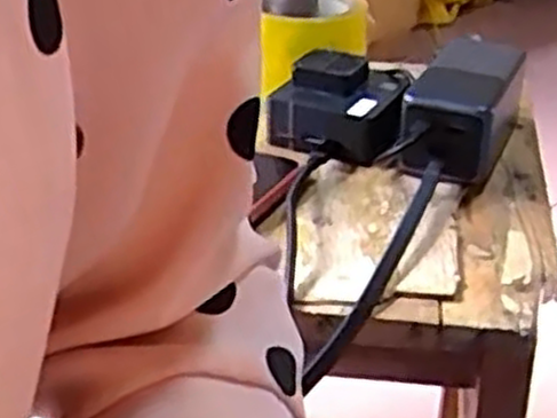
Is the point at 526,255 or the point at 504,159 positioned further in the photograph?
the point at 504,159

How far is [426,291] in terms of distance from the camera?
0.427 m

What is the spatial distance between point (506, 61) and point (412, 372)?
8.88 inches

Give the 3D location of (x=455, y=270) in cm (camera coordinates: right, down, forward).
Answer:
(8.7, 3.0, 43.9)

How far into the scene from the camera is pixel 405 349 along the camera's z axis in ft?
1.368

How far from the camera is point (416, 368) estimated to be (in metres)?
0.425

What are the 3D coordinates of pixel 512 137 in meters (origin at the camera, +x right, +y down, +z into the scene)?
(0.152, -0.046, 0.579)

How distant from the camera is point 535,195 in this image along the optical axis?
515mm

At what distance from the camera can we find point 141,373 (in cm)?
25.2

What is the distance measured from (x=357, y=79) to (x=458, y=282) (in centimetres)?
17.9

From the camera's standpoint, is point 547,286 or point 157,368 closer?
point 157,368

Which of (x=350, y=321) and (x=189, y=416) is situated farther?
(x=350, y=321)

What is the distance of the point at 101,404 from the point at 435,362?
206 mm

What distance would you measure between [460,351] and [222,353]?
184mm

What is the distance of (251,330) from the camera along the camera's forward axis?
27.3 cm

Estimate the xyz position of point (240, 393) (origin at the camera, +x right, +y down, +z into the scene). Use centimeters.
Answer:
(-1.0, 5.0, 25.3)

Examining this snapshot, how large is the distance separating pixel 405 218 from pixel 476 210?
5.5cm

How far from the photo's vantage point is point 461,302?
0.419 m

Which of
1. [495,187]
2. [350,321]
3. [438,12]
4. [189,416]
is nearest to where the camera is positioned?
[189,416]

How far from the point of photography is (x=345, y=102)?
21.55 inches

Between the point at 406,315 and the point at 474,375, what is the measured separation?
4.7 cm

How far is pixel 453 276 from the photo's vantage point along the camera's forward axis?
43.4 centimetres

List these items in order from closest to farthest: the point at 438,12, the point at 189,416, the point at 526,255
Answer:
the point at 189,416 → the point at 526,255 → the point at 438,12
